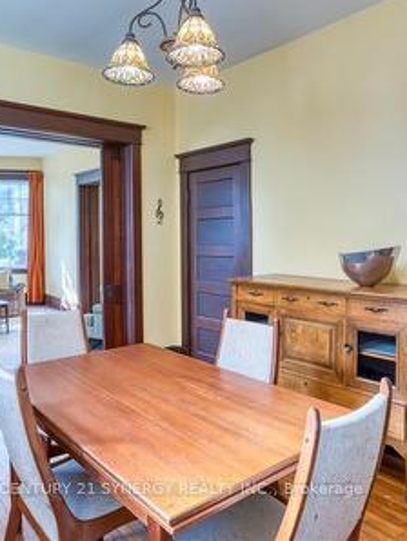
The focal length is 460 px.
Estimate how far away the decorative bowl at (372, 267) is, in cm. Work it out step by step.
Edge pixels: (339, 260), (399, 252)
Actual span ≈ 35.2 cm
Span in the image = √((399 − 339)² + (260 − 252)²) = 61 px
Depth = focal length × actual span / span in the image = 460 × 35.2 / 61 = 265.4 cm
